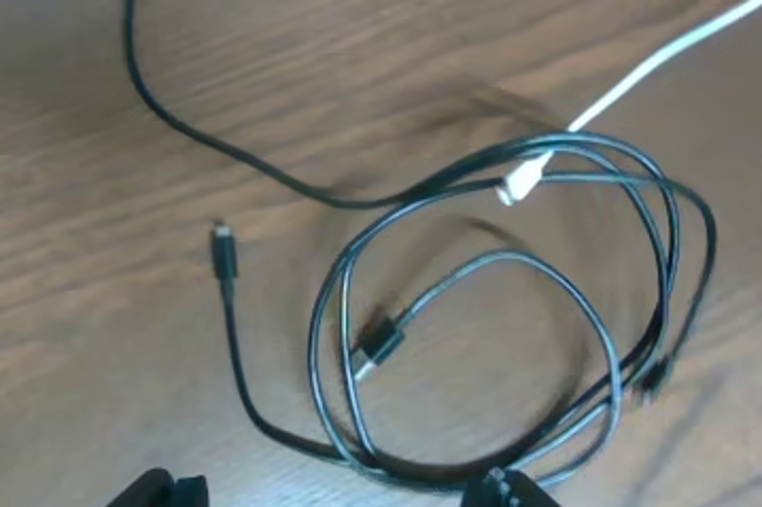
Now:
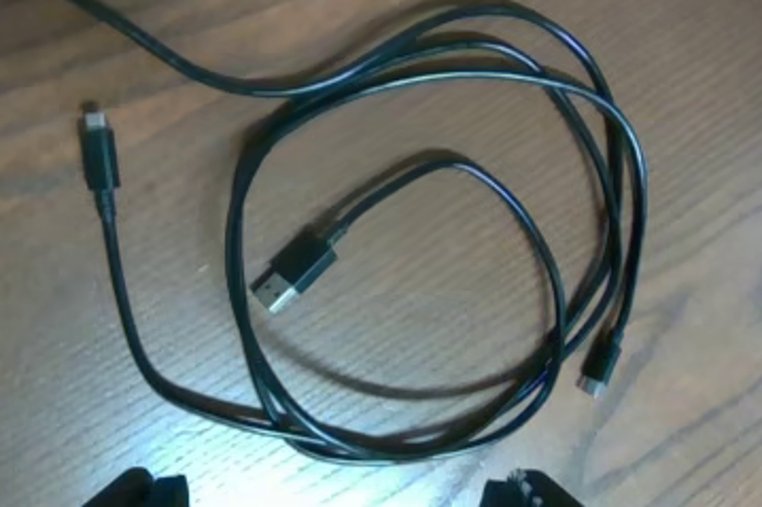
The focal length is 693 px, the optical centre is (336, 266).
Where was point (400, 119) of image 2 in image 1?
[477, 221]
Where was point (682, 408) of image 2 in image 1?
[727, 472]
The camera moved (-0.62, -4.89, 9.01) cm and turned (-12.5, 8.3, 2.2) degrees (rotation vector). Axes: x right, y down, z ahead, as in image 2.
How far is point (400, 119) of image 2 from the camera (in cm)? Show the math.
Match in image 1: (477, 221)
Lens distortion: small
Corrected for the turn = (477, 221) rotated by (12.5, -8.3, -2.2) degrees = (373, 63)
Parallax in y = 63 - 119 = -56 px
Pixels from centre = 63 - 266 = -203 px
Depth = (focal length * move down - pixels from centre * move ahead) / parallax = (693 * (-4.89) - (-203) * 9.01) / (-56) = (-3388.77 - (-1829.03)) / (-56) = -1559.74 / (-56) = 27.9 cm
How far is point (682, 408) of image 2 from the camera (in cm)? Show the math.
Match in image 1: (727, 472)
Lens distortion: small
Corrected for the turn = (727, 472) rotated by (12.5, -8.3, -2.2) degrees = (597, 295)
Parallax in y = 295 - 408 = -113 px
Pixels from centre = 295 - 266 = 29 px
Depth = (focal length * move down - pixels from centre * move ahead) / parallax = (693 * (-4.89) - 29 * 9.01) / (-113) = (-3388.77 - 261.29) / (-113) = -3650.06 / (-113) = 32.3 cm
